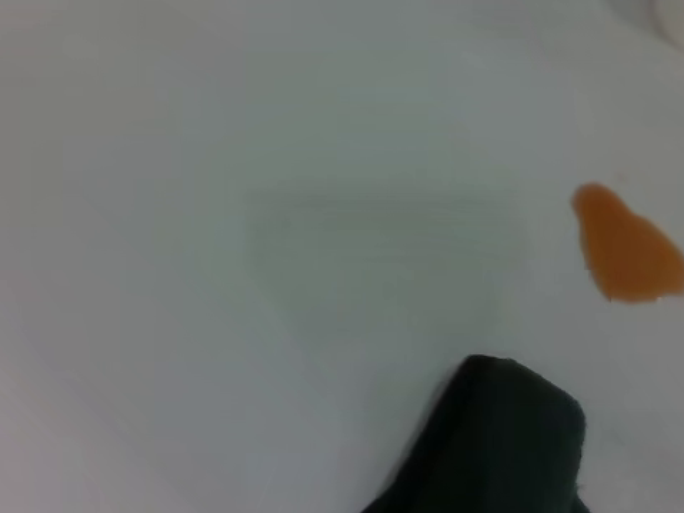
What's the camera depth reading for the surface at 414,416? About 0.270 m
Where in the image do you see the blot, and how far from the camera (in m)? 630,249, 0.329 m
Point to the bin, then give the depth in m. No bin visible
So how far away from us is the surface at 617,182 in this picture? About 0.348 m
